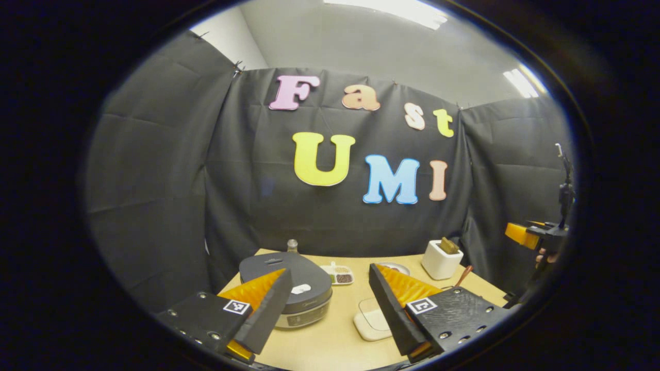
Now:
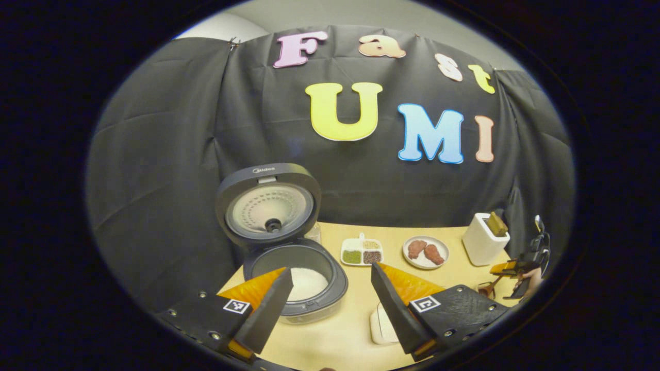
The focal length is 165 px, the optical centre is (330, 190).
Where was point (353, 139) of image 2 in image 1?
[327, 185]
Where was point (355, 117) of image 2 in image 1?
[330, 165]
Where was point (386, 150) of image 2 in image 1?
[353, 194]
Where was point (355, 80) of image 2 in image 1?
[334, 132]
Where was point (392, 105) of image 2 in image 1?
[361, 155]
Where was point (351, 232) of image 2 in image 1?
[323, 261]
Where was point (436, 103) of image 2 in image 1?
[398, 153]
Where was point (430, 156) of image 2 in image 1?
[389, 199]
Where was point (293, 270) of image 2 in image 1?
hidden
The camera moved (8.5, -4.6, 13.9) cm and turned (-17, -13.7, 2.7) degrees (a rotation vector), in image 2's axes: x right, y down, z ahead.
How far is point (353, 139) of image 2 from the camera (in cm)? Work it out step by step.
Match in image 1: (327, 185)
Lens distortion: too large to triangulate
Estimated depth ≈ 72.9 cm
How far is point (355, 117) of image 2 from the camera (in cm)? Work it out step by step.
Match in image 1: (330, 165)
Lens distortion: too large to triangulate
Estimated depth ≈ 69.2 cm
